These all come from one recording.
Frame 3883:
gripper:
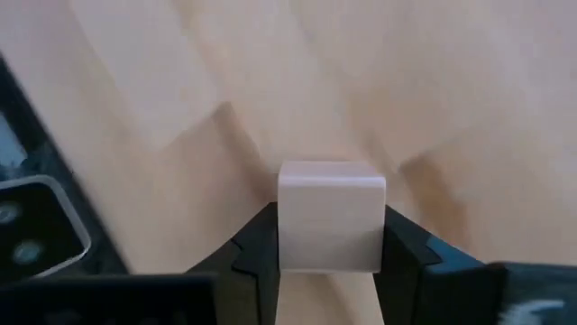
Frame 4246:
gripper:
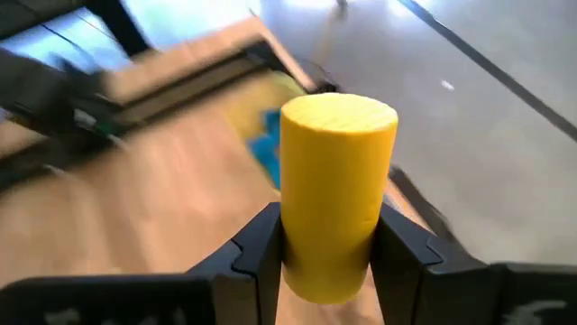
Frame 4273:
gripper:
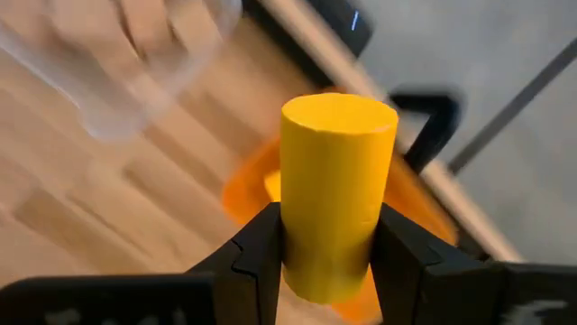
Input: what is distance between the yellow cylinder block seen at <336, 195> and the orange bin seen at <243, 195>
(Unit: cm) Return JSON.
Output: {"estimate_cm": 22.4}
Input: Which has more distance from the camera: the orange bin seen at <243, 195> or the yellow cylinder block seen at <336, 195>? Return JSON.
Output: {"estimate": "orange bin"}
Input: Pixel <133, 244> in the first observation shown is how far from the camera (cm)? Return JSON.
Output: {"estimate_cm": 13.9}
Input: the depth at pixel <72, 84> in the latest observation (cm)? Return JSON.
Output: {"estimate_cm": 25.2}
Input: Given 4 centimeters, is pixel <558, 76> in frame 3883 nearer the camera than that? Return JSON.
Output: {"estimate": false}
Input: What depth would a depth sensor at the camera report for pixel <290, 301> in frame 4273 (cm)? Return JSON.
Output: {"estimate_cm": 33.3}
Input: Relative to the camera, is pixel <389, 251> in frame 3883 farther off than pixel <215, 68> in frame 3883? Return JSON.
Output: {"estimate": false}
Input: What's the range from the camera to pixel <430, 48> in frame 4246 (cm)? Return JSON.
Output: {"estimate_cm": 176.7}
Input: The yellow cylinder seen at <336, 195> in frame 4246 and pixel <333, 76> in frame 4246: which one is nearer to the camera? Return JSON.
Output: {"estimate": "yellow cylinder seen at <336, 195> in frame 4246"}
